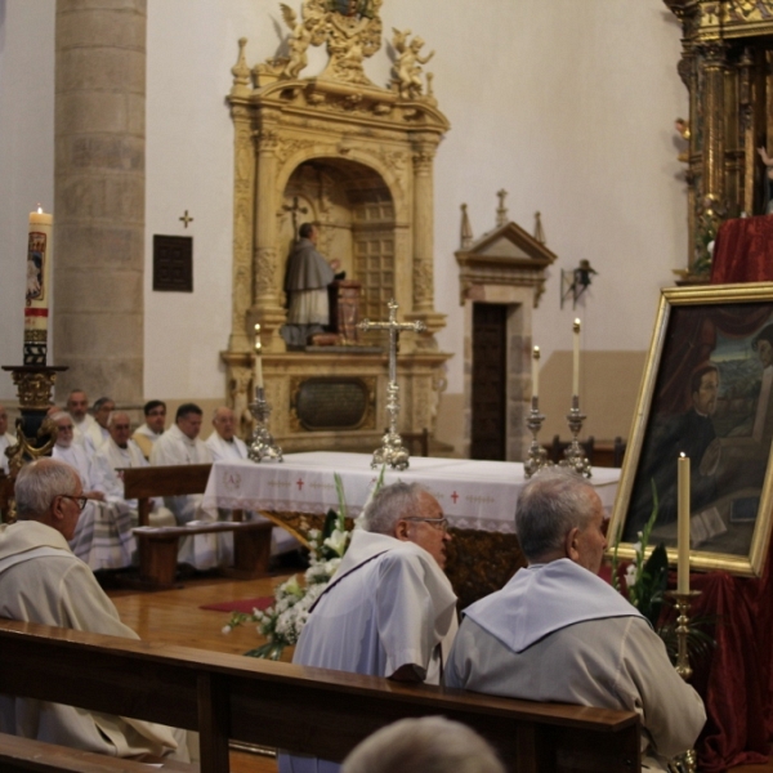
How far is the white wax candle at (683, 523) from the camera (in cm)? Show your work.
Endpoints: (684, 452), (683, 595)
Physical size ≈ 39.5 cm
Apparent size = √((684 − 683)² + (595 − 452)²) = 143 px
Focal length ≈ 1380 px
Depth = focal length × physical size ÷ apparent size = 1380 × 39.5 ÷ 143 = 381.2 cm
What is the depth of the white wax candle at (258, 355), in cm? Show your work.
Endpoints: (255, 323), (258, 388)
Physical size ≈ 37.2 cm
Apparent size = √((258 − 255)² + (388 − 323)²) = 65 px
Depth = focal length × physical size ÷ apparent size = 1380 × 37.2 ÷ 65 = 789.8 cm
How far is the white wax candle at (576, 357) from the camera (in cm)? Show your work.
Endpoints: (577, 317), (574, 396)
Physical size ≈ 38.5 cm
Apparent size = √((577 − 574)² + (396 − 317)²) = 79 px
Depth = focal length × physical size ÷ apparent size = 1380 × 38.5 ÷ 79 = 672.5 cm
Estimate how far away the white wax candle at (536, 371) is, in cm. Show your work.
Endpoints: (536, 344), (534, 397)
Physical size ≈ 26.2 cm
Apparent size = √((536 − 534)² + (397 − 344)²) = 53 px
Depth = focal length × physical size ÷ apparent size = 1380 × 26.2 ÷ 53 = 682.2 cm
